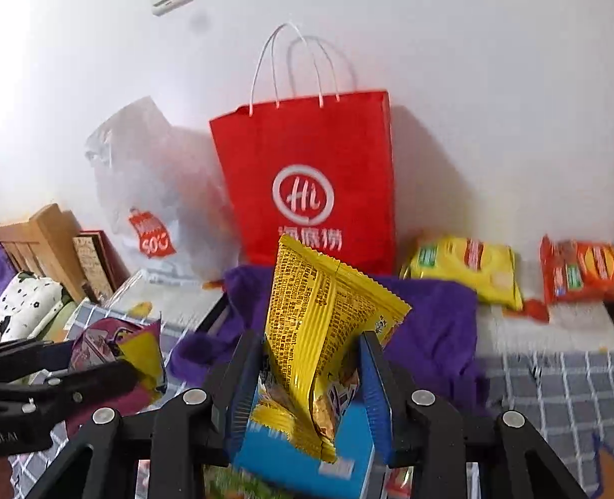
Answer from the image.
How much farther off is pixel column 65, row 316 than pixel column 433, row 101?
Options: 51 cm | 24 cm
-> 51 cm
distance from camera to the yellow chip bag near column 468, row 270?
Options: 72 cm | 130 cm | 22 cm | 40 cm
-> 40 cm
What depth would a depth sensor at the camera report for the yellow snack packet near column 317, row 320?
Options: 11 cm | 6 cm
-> 11 cm
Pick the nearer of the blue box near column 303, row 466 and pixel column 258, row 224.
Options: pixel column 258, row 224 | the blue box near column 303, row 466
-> the blue box near column 303, row 466
